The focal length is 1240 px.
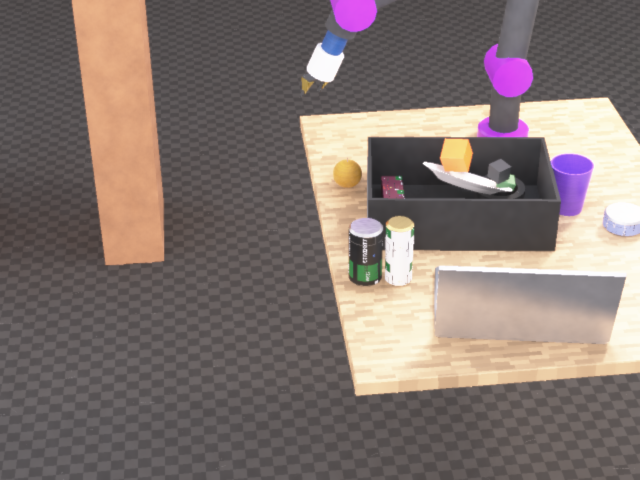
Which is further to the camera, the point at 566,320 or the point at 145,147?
the point at 145,147

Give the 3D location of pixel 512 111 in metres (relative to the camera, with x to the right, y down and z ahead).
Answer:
(0.439, -0.293, 2.817)

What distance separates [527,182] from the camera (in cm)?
271.0

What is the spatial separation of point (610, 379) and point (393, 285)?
3.880ft

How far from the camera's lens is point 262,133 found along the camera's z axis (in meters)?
4.520

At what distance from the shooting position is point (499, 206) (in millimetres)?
2449

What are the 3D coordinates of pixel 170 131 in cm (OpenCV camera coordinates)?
(-54.9, -39.8, 453.9)

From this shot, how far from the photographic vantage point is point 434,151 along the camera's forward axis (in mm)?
2673

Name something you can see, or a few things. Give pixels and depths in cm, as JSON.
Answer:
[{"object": "can", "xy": [622, 219], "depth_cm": 253.8}]

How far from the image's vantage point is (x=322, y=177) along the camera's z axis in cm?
275.6

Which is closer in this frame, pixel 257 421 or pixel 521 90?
pixel 521 90

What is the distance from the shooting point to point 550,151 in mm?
2844

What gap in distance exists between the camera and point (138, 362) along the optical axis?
3432 mm

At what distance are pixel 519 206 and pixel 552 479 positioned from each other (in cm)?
90.3

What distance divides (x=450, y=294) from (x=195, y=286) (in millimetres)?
1672

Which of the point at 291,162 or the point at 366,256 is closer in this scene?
the point at 366,256

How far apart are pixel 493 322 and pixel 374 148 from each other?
59.7cm

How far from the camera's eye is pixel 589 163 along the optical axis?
259.4 cm
